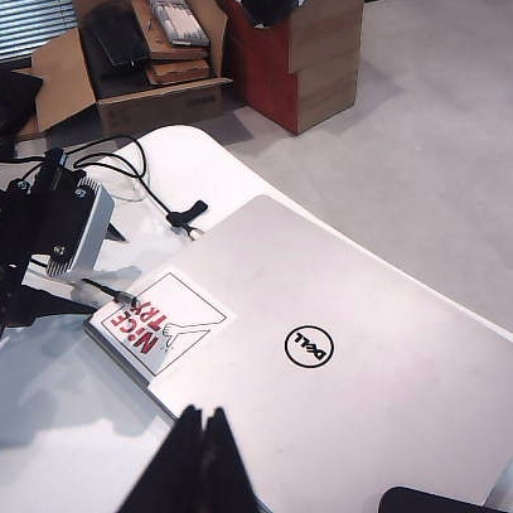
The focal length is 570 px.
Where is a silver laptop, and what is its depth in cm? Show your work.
Position in the image: (358, 386)
Endpoints: (155, 272), (489, 489)
Size in the image = sqrt((489 - 155)^2 + (489 - 272)^2) = 398 px
Physical size: about 31.6 cm
Distance from the camera = focal length * physical size / size in the image = 570 * 31.6 / 398 = 45.3 cm
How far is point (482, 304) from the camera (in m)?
1.339
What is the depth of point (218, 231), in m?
0.568
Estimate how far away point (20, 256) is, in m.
0.453
